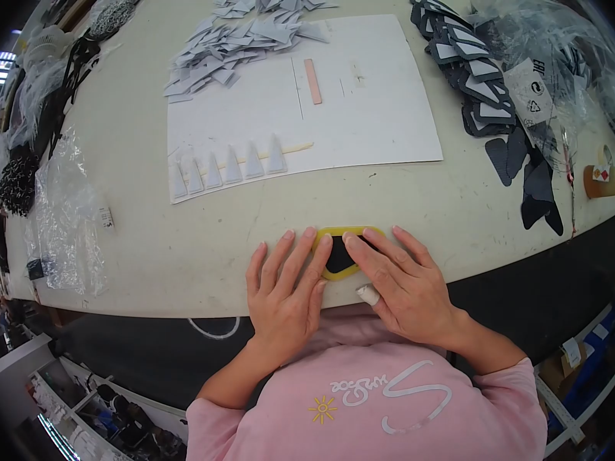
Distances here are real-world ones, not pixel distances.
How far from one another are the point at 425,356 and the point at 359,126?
281 mm

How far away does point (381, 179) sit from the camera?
0.262 metres

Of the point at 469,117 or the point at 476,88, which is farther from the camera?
the point at 469,117

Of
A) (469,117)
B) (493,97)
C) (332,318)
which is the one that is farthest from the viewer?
(332,318)

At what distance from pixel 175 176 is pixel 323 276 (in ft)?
0.803

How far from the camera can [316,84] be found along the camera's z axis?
0.257 meters

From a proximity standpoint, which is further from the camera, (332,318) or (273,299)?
(332,318)

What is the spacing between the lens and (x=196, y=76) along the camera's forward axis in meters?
0.261

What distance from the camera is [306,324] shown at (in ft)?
0.858

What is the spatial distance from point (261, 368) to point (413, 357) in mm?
194

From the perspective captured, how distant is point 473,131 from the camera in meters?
0.230

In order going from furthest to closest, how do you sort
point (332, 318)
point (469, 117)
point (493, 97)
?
point (332, 318), point (469, 117), point (493, 97)

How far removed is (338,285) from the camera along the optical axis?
0.911 feet

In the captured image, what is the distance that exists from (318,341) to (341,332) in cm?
4.1

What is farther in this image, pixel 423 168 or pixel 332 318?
pixel 332 318

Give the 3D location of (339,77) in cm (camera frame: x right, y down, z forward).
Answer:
(3.9, -19.4, 25.3)

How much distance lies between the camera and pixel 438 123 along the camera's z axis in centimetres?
24.1

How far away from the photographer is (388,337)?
1.048 feet

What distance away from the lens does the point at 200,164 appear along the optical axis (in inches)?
11.16

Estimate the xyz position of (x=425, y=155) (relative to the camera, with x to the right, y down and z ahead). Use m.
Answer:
(0.141, -0.090, 0.247)

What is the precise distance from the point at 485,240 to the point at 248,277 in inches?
12.10

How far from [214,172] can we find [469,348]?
1.327 ft

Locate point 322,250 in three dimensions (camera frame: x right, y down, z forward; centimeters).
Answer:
(1.6, 2.2, 26.1)
